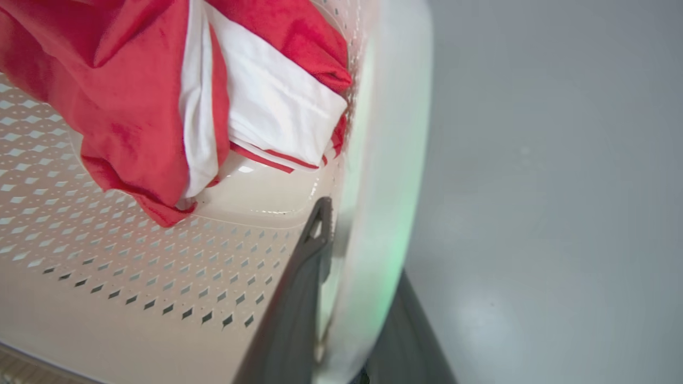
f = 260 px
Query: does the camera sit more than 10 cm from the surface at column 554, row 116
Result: yes
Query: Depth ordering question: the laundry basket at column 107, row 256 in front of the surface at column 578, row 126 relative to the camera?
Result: yes
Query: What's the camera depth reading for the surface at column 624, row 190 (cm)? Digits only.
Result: 28.8
